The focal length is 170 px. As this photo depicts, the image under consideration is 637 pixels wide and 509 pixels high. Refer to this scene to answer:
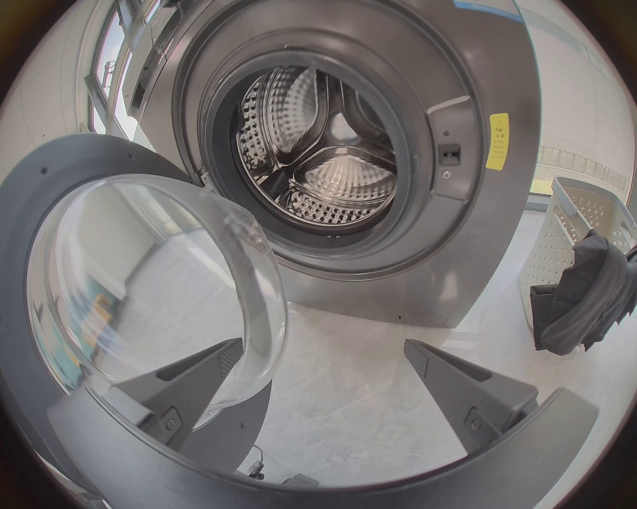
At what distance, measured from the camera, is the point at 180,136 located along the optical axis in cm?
20.9

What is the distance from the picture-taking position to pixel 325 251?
32.8cm

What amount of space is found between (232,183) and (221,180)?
0.026 metres

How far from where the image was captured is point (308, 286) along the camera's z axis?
46.1cm

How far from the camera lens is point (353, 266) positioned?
325 mm

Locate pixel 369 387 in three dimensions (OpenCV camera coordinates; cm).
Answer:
(13.4, 35.7, 38.3)

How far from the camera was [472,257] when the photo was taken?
19.7cm

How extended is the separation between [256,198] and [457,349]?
63.3cm

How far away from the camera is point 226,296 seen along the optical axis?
85.7 centimetres

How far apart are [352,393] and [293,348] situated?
24.4 cm

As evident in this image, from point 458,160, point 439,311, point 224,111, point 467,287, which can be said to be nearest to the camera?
point 458,160

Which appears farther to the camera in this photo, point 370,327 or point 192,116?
point 370,327

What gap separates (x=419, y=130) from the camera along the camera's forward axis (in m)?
0.127

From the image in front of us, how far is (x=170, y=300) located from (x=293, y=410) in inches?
51.98

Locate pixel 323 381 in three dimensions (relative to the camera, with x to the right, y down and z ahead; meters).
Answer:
(0.013, 0.372, 0.434)

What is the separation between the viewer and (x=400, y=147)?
14.6 centimetres

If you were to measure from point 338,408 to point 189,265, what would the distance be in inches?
63.49

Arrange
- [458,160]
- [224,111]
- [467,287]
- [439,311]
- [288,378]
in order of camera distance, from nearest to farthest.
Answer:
[458,160]
[224,111]
[467,287]
[439,311]
[288,378]

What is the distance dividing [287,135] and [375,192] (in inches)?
12.38

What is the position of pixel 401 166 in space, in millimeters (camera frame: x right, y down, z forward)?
(87, -94, 161)

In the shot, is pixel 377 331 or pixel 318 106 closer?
pixel 318 106

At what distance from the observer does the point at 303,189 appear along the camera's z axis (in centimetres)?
55.9

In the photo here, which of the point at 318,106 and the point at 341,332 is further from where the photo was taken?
the point at 341,332
